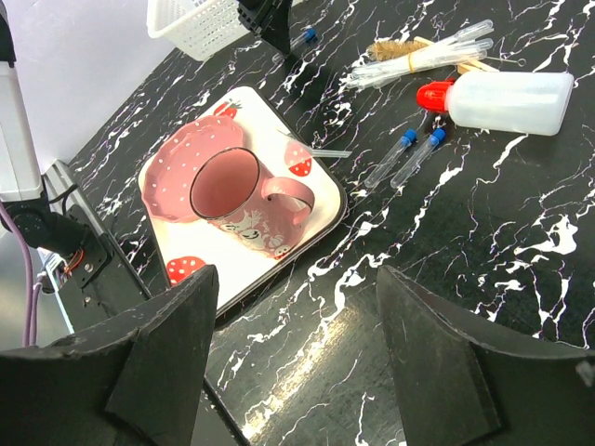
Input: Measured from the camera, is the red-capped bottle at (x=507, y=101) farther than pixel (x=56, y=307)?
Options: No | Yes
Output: No
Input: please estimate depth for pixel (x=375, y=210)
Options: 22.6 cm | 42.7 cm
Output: 42.7 cm
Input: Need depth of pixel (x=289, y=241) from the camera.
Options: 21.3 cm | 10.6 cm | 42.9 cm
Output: 42.9 cm
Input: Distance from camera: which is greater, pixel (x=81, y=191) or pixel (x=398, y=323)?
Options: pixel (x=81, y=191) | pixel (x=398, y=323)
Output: pixel (x=81, y=191)
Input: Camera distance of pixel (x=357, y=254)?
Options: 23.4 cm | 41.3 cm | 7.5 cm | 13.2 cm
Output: 41.3 cm
